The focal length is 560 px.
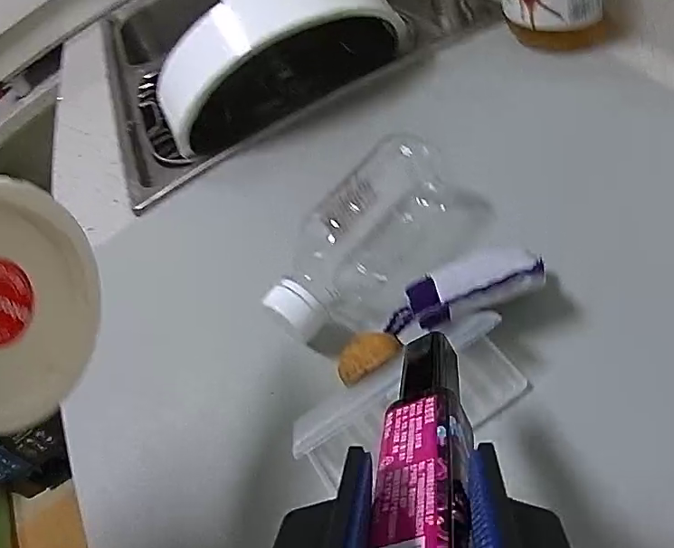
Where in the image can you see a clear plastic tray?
(343, 428)

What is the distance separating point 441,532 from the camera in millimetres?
96

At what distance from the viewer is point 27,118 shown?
3.374ft

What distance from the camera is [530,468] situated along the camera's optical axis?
0.229 meters

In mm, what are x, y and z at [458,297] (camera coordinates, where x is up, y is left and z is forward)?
(-10, -55, 249)

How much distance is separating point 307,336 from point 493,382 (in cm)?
9.7

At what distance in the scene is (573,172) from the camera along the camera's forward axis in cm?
33.4

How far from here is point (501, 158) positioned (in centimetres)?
36.0

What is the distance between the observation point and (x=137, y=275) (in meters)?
0.406

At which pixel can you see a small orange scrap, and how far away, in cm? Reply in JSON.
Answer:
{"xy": [366, 357], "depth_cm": 26.3}

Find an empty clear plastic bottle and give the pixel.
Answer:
(380,240)

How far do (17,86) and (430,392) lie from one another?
122.2 centimetres

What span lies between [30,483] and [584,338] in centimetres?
156.5

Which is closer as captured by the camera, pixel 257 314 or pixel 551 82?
pixel 257 314

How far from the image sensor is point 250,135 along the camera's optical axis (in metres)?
0.468

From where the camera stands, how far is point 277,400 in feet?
0.973

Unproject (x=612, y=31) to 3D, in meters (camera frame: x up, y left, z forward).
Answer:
(0.228, -0.239, 0.428)

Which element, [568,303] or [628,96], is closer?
[568,303]

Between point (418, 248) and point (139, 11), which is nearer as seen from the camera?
point (418, 248)

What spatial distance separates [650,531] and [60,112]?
82.0cm
